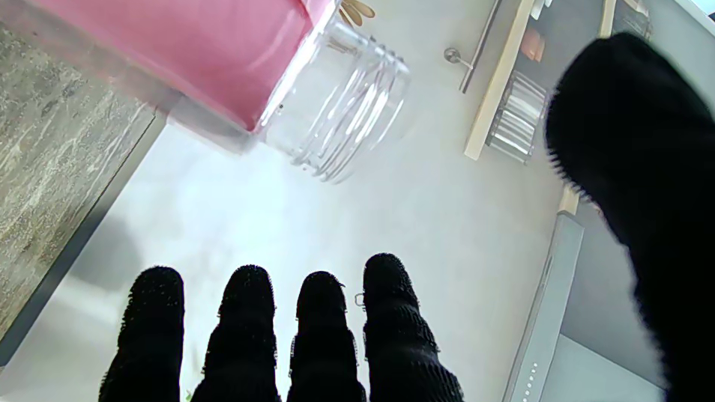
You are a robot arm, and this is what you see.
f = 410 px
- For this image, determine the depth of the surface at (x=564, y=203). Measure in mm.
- ~724 mm
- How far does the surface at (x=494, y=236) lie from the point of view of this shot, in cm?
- ~66.9 cm
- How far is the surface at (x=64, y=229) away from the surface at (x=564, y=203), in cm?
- ~72.3 cm
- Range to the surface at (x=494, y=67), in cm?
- ~72.3 cm
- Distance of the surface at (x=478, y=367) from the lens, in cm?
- ~62.6 cm
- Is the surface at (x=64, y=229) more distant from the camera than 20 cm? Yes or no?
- yes
